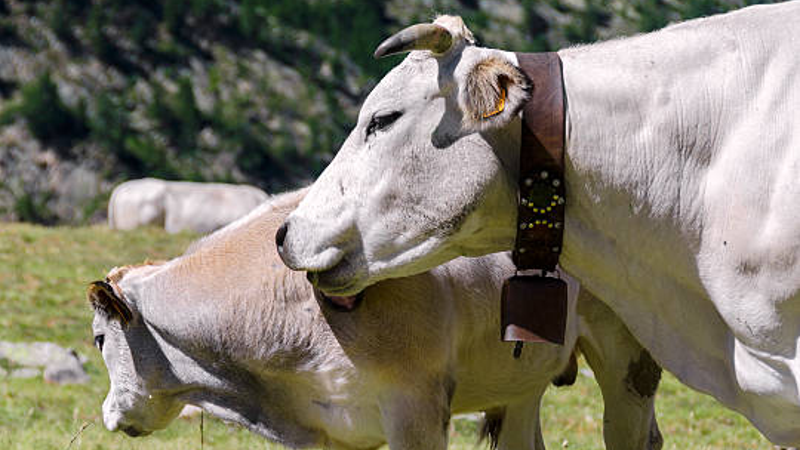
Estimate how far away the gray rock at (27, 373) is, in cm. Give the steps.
Edge pixels: (10, 373), (41, 373)
Physical size ≈ 31.4 cm
Apparent size = 41 − 10 = 31 px
Focal length ≈ 1140 px
Distance from the camera = focal length × physical size ÷ apparent size = 1140 × 31.4 ÷ 31 = 1154.7 cm
